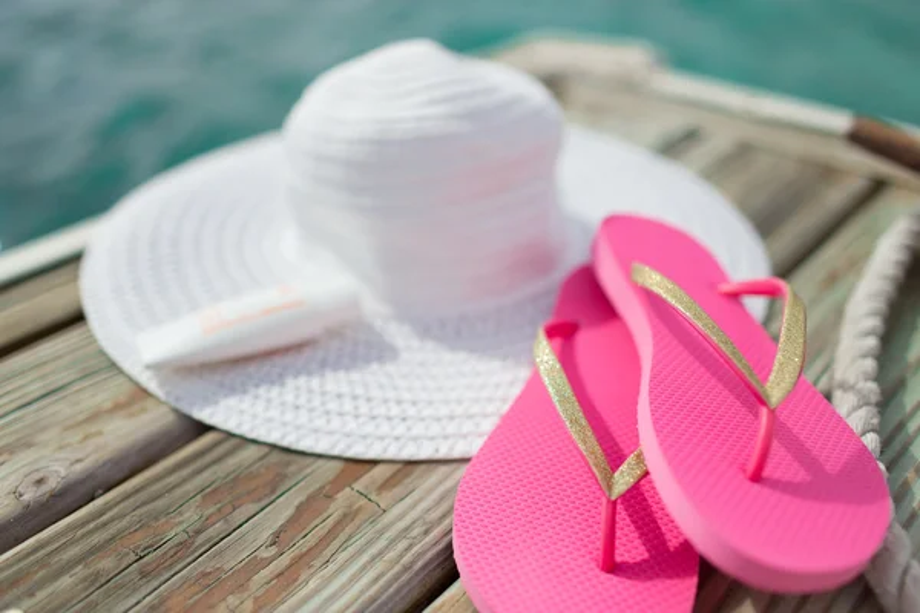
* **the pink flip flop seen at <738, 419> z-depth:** 56.9 cm
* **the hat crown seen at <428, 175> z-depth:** 68.5 cm
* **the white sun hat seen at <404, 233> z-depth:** 69.9 cm
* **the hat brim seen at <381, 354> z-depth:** 69.6 cm
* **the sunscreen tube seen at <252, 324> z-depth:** 67.3 cm
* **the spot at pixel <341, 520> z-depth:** 60.3 cm
